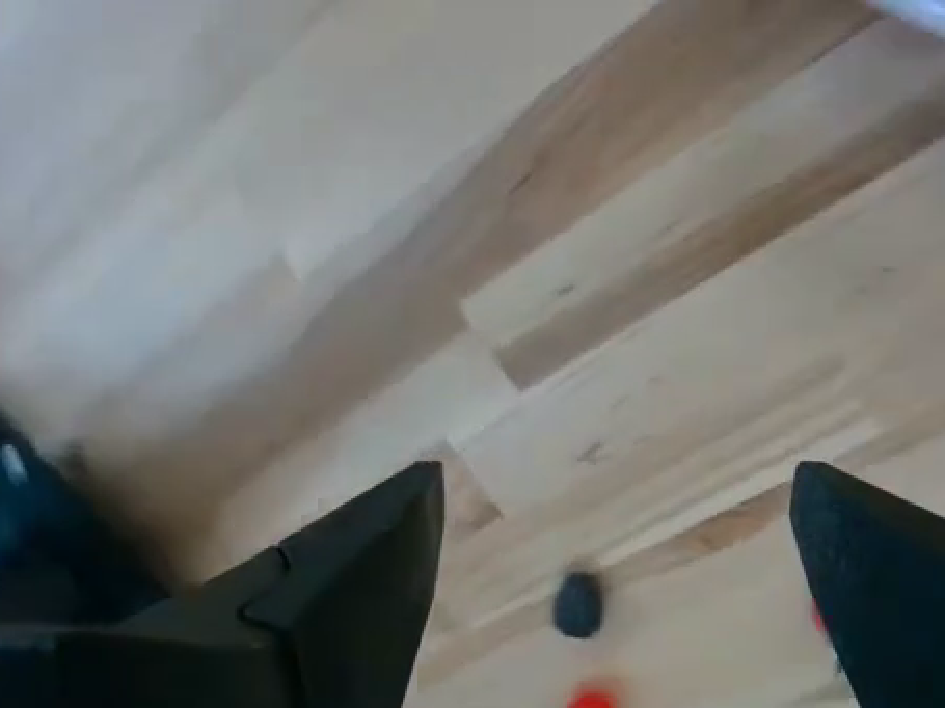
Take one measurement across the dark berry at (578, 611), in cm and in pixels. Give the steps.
Physical span ~ 3.3 cm
Edges: (578, 569), (578, 638)
Apparent span = 638 - 569 = 69 px
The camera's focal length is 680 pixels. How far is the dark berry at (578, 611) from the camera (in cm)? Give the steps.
Distance = focal length * physical span / apparent span = 680 * 3.3 / 69 = 32.5 cm
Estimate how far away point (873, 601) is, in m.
0.08
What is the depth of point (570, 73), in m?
0.24
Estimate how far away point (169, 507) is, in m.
0.37
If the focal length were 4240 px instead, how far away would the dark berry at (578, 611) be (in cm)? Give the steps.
Distance = focal length * physical span / apparent span = 4240 * 3.3 / 69 = 202.8 cm
